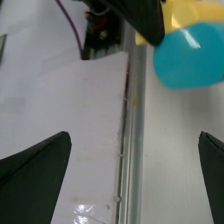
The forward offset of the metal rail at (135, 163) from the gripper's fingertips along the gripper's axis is 83 mm.
